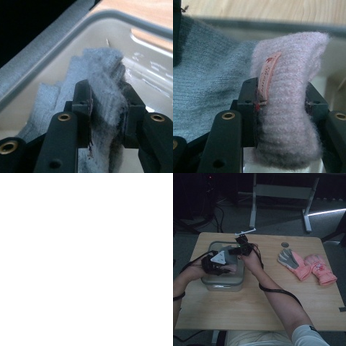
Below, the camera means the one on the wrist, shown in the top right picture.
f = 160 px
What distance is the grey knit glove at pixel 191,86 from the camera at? The range from the camera to the grey knit glove at pixel 191,86 is 11.4 cm.
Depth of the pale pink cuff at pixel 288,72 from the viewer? Looking through the camera, the pale pink cuff at pixel 288,72 is about 8.4 cm away.
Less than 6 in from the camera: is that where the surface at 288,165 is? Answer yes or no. yes
